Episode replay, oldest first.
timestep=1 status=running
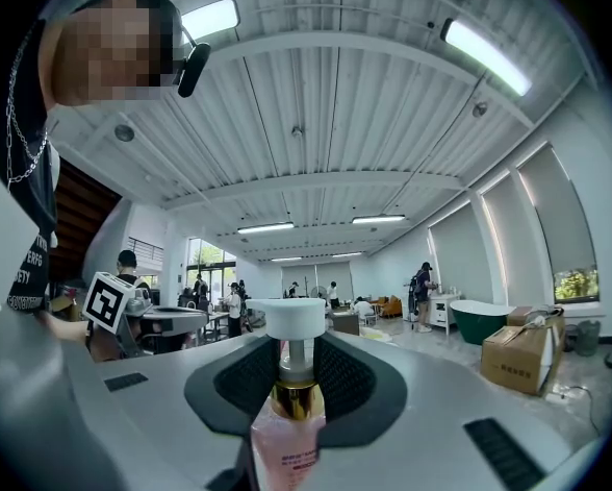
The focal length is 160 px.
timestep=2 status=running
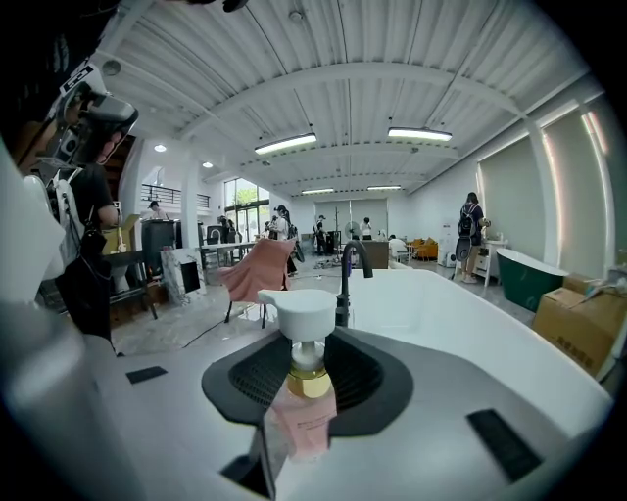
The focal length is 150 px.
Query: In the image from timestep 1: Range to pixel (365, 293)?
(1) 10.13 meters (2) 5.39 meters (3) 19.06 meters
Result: 2
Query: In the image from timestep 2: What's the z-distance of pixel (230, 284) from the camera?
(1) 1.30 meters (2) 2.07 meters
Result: 1
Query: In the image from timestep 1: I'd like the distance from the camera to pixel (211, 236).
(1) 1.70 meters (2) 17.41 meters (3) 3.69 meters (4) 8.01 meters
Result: 3
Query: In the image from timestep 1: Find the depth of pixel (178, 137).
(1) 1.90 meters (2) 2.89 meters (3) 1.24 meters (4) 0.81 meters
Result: 3
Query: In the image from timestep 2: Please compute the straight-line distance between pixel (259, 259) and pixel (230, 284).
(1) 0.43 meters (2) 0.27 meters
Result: 1
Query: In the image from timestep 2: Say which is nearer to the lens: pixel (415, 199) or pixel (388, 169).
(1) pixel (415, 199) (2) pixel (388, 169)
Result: 2
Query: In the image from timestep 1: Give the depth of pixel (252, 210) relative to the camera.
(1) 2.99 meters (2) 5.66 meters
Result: 1
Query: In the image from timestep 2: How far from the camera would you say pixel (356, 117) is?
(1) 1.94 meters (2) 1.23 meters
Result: 1
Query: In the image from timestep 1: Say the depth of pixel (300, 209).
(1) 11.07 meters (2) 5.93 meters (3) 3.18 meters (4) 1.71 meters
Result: 3
